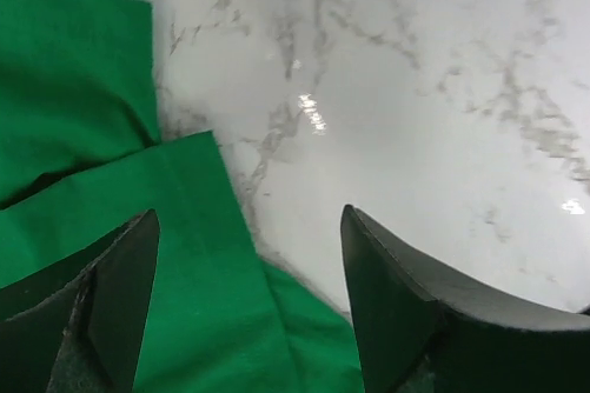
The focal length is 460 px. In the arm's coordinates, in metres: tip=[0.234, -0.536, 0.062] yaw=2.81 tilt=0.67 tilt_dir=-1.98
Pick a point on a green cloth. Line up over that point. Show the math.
Green cloth: pixel (14, 138)
Spot straight below the gripper: (241, 186)
Gap right in the picture ≈ -0.082 m
Gap up in the picture ≈ 0.025 m
Picture right, in the arm's axes = (cos(yaw), sin(yaw)) = (cos(2.81), sin(2.81)) = (-0.946, 0.326)
Picture up, in the arm's axes = (-sin(yaw), cos(yaw)) = (-0.326, -0.946)
Move = gap right * picture right + gap up * picture up = -0.082 * (-0.946, 0.326) + 0.025 * (-0.326, -0.946) = (0.069, -0.050) m
Target = tip + move = (0.234, -0.536) + (0.069, -0.050) = (0.303, -0.586) m
Length of the move = sqrt(0.069^2 + (-0.050)^2) = 0.085 m
Lined up already (within 0.02 m)? 0.085 >= 0.02, so no
